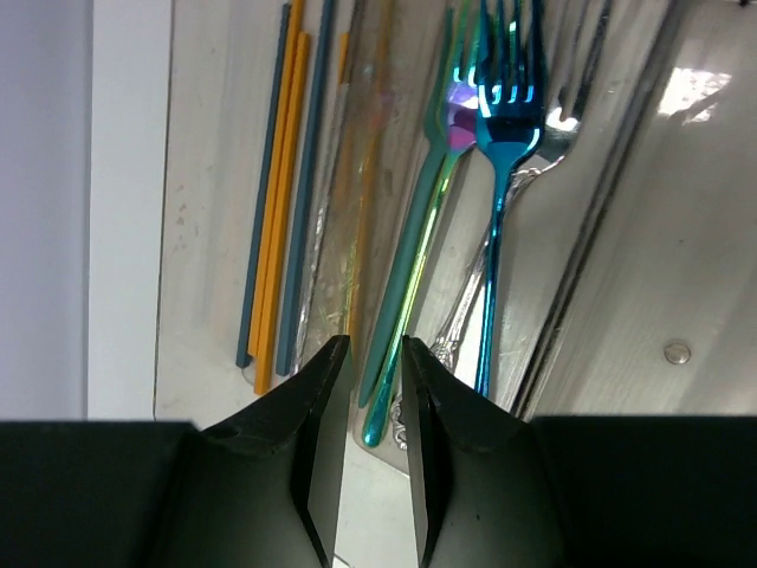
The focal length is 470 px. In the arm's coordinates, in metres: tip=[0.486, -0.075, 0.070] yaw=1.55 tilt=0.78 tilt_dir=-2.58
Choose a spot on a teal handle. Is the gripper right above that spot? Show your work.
Teal handle: pixel (432, 165)
Spot straight below the gripper: (374, 347)
Offset right in the image ≈ -0.006 m, after correcting for the viewing angle (in raw pixels, the point is right of the landing spot)
Offset up in the image ≈ 0.057 m
Image right, in the arm's axes = (cos(yaw), sin(yaw)) = (cos(1.55), sin(1.55)) = (0.021, 1.000)
Image up, in the arm's axes = (-sin(yaw), cos(yaw)) = (-1.000, 0.021)
Move = offset right × image right + offset up × image up = -0.006 × (0.021, 1.000) + 0.057 × (-1.000, 0.021) = (-0.057, -0.005) m
Target = tip + move = (0.486, -0.075) + (-0.057, -0.005) = (0.429, -0.080) m
Distance to move = √((-0.057)² + (-0.005)²) = 0.057 m
Lined up (within 0.02 m)? 0.057 ≥ 0.02, so no
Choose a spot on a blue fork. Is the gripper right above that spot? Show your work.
Blue fork: pixel (511, 70)
Spot straight below the gripper: (374, 347)
Offset right in the image ≈ 0.025 m
Offset up in the image ≈ 0.090 m
Image right, in the arm's axes = (cos(yaw), sin(yaw)) = (cos(1.55), sin(1.55)) = (0.021, 1.000)
Image up, in the arm's axes = (-sin(yaw), cos(yaw)) = (-1.000, 0.021)
Move = offset right × image right + offset up × image up = 0.025 × (0.021, 1.000) + 0.090 × (-1.000, 0.021) = (-0.089, 0.027) m
Target = tip + move = (0.486, -0.075) + (-0.089, 0.027) = (0.397, -0.048) m
Distance to move = √((-0.089)² + 0.027²) = 0.093 m
Lined up (within 0.02 m)? 0.093 ≥ 0.02, so no
